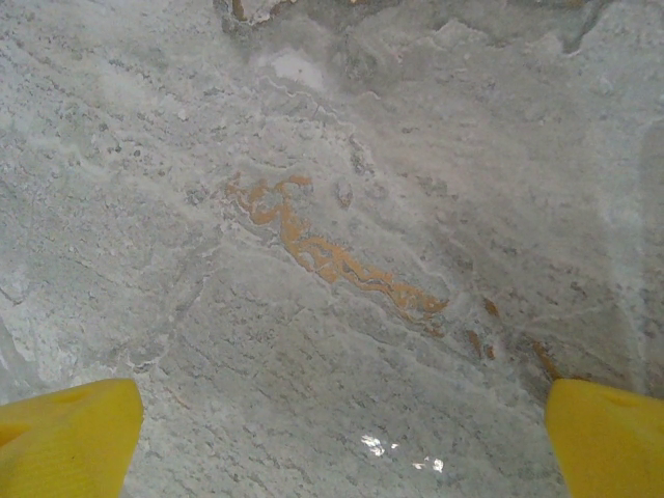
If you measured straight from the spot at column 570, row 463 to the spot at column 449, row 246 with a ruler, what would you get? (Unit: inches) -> My estimate is 2.1 in.
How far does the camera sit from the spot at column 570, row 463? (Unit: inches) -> Close to 3.3 in.
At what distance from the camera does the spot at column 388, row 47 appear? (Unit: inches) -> Around 4.2 in.
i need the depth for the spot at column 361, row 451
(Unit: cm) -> It's about 11.0 cm away.
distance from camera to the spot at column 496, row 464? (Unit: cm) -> The depth is 9.9 cm.
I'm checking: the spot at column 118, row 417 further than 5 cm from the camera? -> Yes.
